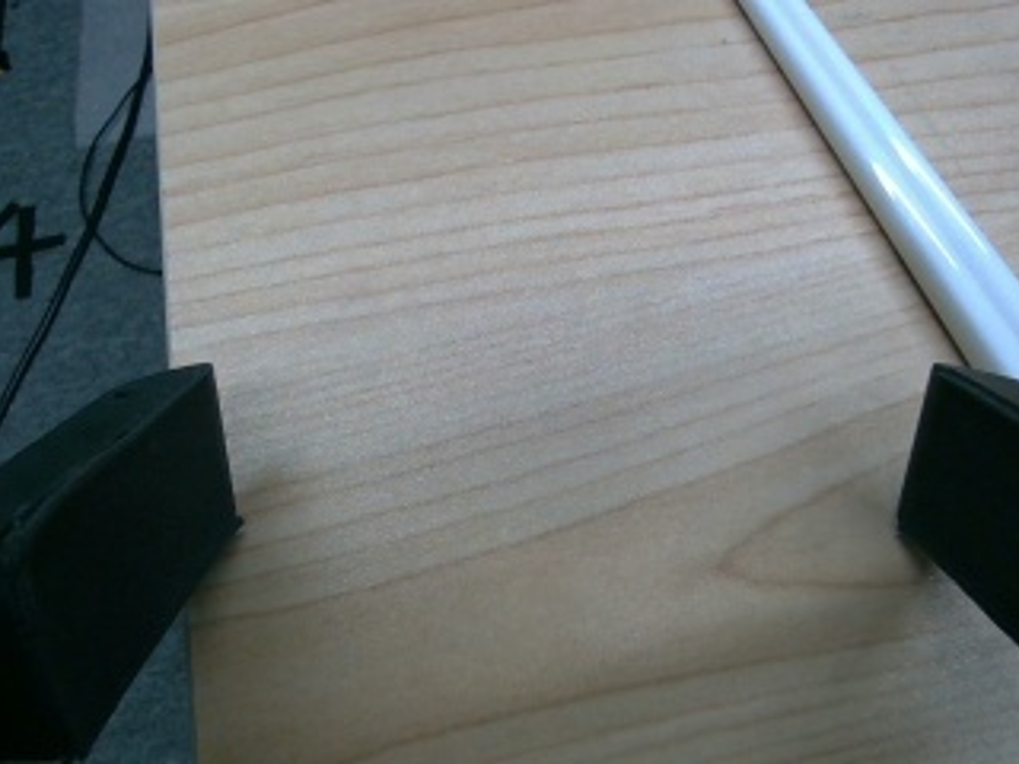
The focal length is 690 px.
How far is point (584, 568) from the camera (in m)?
0.094
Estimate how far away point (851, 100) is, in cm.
12.1
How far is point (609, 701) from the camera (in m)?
0.087
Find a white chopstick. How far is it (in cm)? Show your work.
Position in the image: (1004, 332)
Endpoints: (892, 242), (953, 196)
Size in pixels = √((953 - 892)² + (242 - 196)²) = 76 px
True size ≈ 1.2 cm
Distance from the camera = focal length · true size / size in pixels = 690 · 1.2 / 76 = 10.9 cm
